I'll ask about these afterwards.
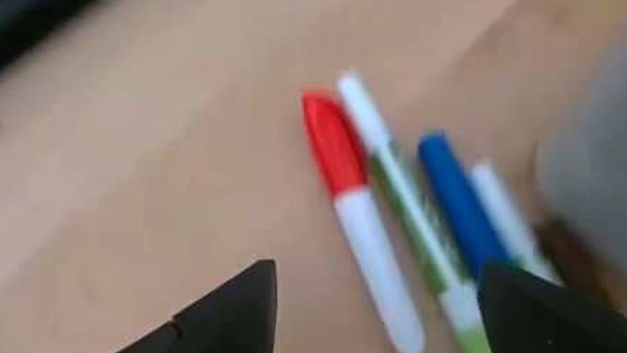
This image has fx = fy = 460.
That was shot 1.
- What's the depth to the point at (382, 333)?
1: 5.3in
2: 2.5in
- 1: 5.3in
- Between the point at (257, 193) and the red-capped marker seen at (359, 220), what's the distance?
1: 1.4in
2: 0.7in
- 1: 1.4in
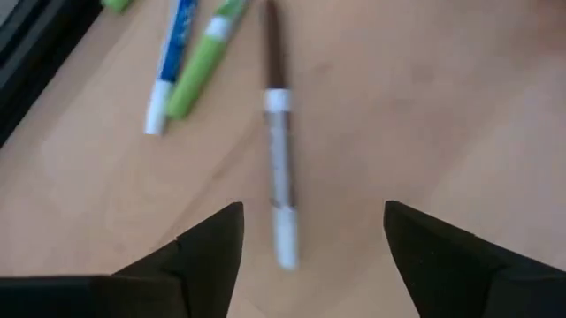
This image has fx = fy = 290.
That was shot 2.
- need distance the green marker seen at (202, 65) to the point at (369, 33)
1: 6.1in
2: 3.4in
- 2: 3.4in
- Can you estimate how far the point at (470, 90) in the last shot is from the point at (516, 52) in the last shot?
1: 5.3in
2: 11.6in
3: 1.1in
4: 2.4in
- 3: 1.1in
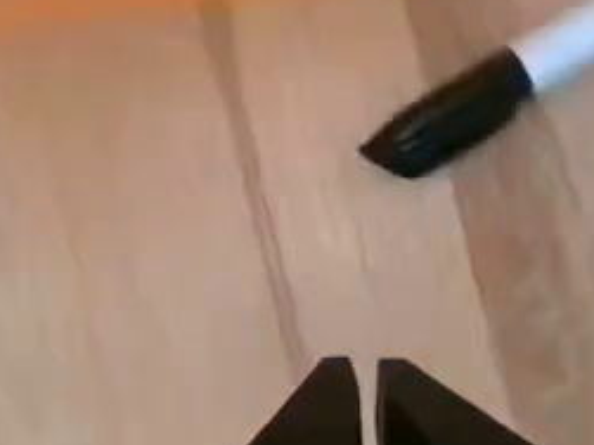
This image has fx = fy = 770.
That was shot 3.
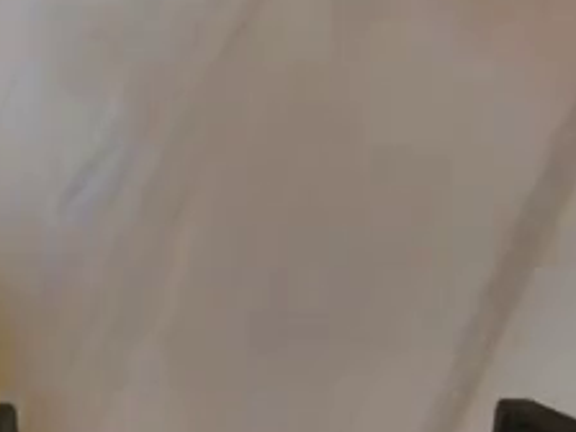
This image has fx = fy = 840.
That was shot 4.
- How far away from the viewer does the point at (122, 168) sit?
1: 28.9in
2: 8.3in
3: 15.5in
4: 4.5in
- 4: 4.5in
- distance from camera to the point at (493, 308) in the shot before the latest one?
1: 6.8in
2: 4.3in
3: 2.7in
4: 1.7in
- 1: 6.8in
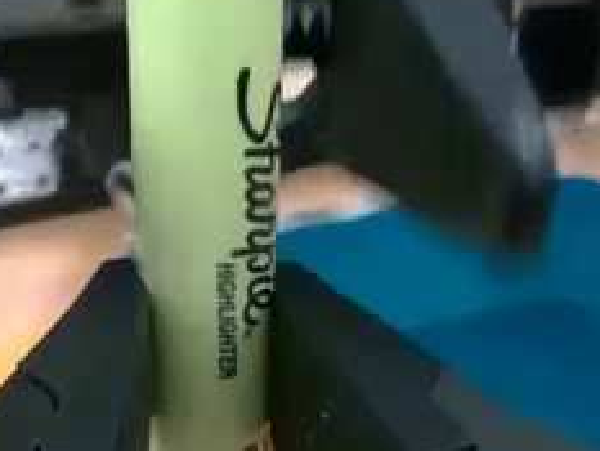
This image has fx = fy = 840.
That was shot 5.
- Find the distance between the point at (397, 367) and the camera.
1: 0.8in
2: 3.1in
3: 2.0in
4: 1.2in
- 2: 3.1in
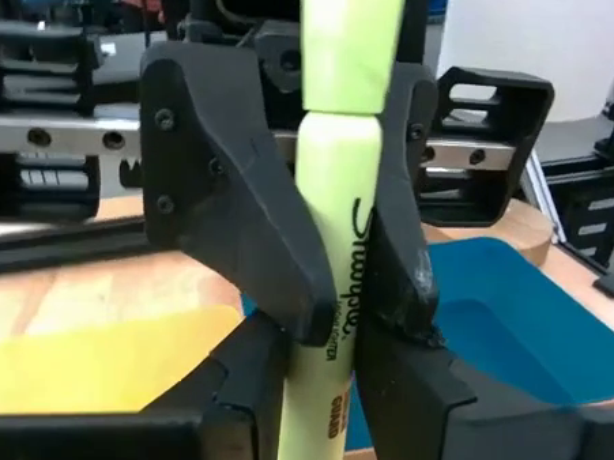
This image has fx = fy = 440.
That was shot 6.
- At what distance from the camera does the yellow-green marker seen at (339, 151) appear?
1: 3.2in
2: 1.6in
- 1: 3.2in
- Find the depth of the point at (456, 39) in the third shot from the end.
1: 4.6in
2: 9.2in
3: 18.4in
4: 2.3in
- 1: 4.6in
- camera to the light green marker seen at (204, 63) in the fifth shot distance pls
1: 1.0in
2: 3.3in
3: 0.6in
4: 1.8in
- 2: 3.3in
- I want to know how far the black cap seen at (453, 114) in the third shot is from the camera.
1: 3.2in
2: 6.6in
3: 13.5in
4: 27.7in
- 2: 6.6in
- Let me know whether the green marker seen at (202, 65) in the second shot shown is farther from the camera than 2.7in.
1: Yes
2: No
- 1: Yes
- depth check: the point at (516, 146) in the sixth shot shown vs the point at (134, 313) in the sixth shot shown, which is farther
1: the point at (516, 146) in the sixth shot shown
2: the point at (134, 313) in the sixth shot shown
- 2: the point at (134, 313) in the sixth shot shown
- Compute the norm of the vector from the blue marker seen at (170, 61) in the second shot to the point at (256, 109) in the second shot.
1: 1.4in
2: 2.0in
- 2: 2.0in
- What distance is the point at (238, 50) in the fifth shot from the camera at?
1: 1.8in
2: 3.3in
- 2: 3.3in
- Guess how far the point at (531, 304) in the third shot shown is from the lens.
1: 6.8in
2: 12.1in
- 1: 6.8in
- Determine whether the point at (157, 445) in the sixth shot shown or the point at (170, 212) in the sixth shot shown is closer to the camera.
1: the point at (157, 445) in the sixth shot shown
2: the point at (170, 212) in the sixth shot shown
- 1: the point at (157, 445) in the sixth shot shown
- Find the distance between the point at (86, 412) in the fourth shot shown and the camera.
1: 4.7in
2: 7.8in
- 1: 4.7in
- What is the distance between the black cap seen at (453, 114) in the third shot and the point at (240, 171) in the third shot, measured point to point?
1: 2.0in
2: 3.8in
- 1: 2.0in
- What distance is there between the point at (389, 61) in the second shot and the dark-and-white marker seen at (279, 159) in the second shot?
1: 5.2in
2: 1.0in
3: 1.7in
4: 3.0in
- 4: 3.0in
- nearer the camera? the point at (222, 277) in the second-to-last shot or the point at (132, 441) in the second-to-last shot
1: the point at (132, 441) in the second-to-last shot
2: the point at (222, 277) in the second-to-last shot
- 1: the point at (132, 441) in the second-to-last shot
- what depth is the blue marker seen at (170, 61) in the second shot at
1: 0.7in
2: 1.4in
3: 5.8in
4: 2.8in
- 3: 5.8in
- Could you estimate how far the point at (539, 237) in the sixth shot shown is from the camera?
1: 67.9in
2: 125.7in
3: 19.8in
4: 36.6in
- 3: 19.8in
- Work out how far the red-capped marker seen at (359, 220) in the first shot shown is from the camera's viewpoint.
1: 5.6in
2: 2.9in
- 1: 5.6in
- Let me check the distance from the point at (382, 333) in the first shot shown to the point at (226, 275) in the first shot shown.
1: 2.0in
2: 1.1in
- 1: 2.0in
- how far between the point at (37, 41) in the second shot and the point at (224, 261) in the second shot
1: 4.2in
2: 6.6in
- 2: 6.6in
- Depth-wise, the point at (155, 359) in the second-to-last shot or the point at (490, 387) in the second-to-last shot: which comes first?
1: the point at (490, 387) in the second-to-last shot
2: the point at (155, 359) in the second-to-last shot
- 2: the point at (155, 359) in the second-to-last shot
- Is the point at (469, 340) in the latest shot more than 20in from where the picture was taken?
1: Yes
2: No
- 2: No
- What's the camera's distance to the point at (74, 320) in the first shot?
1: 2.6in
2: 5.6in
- 2: 5.6in
